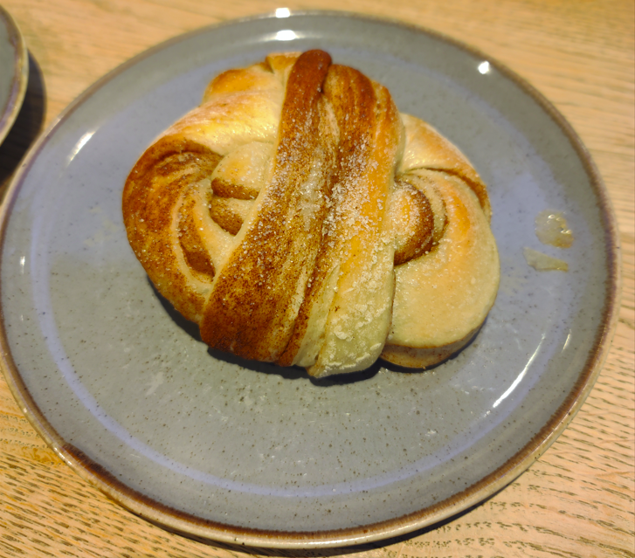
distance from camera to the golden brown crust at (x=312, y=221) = 0.159 m
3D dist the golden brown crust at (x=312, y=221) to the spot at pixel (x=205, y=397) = 0.075 m
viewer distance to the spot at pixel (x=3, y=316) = 0.187 m
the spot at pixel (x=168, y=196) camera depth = 0.167 m
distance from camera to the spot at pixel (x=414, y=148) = 0.182 m
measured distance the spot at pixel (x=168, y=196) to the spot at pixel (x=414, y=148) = 0.085 m
